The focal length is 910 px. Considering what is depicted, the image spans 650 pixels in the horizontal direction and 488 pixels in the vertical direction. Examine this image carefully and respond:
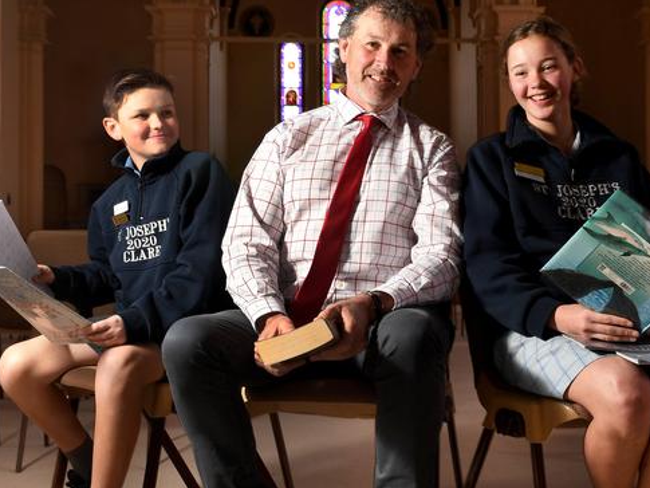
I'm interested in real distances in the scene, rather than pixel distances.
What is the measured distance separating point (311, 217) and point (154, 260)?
49cm

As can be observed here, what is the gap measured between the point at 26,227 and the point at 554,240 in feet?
32.0

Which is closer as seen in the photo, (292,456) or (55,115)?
(292,456)

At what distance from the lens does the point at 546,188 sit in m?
2.34

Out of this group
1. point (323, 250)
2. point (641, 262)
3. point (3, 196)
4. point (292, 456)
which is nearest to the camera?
point (641, 262)

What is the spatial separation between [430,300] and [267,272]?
416 millimetres

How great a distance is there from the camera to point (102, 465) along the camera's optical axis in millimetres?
2261

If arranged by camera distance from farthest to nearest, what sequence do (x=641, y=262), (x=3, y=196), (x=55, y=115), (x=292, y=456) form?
(x=55, y=115) > (x=3, y=196) > (x=292, y=456) > (x=641, y=262)

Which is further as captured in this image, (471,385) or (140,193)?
(471,385)

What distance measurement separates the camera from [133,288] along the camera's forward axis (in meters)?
2.57

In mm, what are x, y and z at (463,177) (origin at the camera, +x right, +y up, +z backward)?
(373, 179, -2458)

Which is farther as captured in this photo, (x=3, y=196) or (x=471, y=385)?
(x=3, y=196)

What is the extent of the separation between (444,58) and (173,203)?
1614cm

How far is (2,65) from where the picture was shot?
1034cm

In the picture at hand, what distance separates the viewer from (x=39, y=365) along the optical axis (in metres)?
2.45

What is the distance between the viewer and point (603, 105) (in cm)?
1403

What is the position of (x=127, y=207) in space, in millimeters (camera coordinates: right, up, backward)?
(-576, 108, -2655)

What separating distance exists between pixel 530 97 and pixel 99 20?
567 inches

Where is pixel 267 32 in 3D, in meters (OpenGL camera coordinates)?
(-1.17, 4.30, -18.56)

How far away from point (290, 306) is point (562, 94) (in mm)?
910

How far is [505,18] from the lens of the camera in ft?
36.5

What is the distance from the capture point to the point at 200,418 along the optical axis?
6.74 feet

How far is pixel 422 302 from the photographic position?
2.24m
